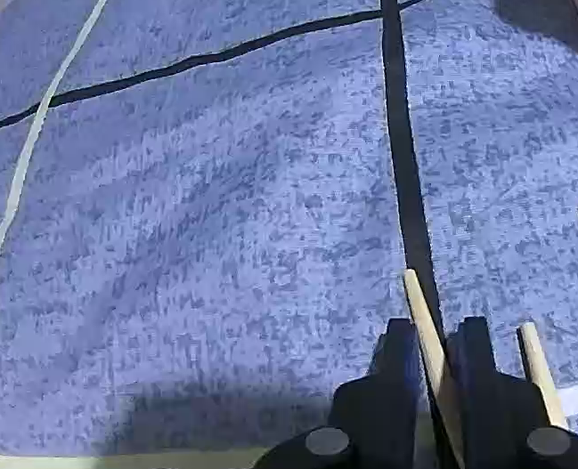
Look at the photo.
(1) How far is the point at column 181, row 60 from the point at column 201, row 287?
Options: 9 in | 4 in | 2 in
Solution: 4 in
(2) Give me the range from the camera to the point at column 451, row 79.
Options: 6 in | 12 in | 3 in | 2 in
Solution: 6 in
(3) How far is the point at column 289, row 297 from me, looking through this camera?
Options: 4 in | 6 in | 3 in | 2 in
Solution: 6 in
